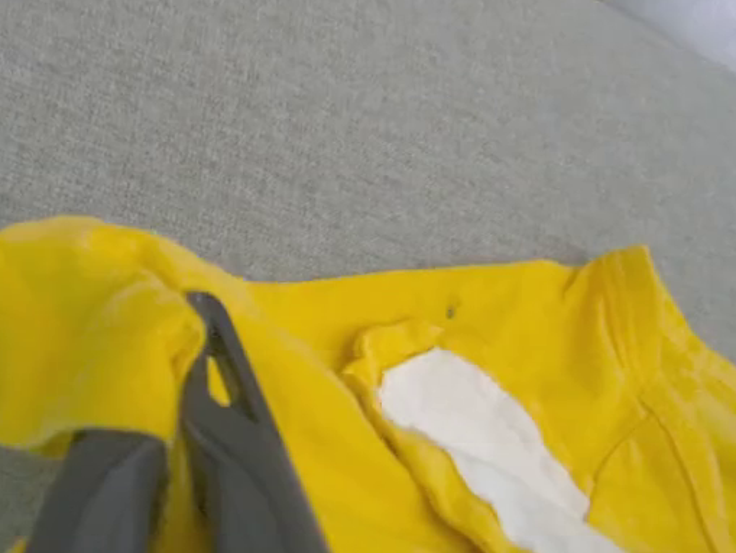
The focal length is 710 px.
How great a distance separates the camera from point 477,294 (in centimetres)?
19.5

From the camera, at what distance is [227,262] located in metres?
0.163

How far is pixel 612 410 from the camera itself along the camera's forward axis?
20.7cm

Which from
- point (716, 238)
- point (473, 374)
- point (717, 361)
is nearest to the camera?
point (473, 374)

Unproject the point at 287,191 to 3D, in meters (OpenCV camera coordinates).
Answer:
(-0.020, -0.022, 0.179)

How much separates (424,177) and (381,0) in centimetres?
6.1

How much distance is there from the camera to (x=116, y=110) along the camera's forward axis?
0.516 ft

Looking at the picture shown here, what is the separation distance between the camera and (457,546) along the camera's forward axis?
0.508 feet

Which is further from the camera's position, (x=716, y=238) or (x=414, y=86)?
(x=716, y=238)

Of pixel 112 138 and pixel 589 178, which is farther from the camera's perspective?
pixel 589 178

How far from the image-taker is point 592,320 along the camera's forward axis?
0.698 ft

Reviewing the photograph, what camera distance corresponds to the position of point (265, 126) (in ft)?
0.596

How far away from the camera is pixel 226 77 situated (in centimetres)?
18.0

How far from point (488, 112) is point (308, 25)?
6.4 cm

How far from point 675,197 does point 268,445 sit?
23.6 cm

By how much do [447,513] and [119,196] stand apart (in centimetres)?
9.5

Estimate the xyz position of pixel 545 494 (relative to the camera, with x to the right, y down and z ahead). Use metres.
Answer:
(0.041, 0.052, 0.190)

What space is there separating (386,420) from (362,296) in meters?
0.031

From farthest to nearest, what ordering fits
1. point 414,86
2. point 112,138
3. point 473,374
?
1. point 414,86
2. point 473,374
3. point 112,138

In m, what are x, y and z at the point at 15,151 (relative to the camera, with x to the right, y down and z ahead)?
(-0.074, -0.028, 0.139)

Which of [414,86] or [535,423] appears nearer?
[535,423]

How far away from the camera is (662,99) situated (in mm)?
306
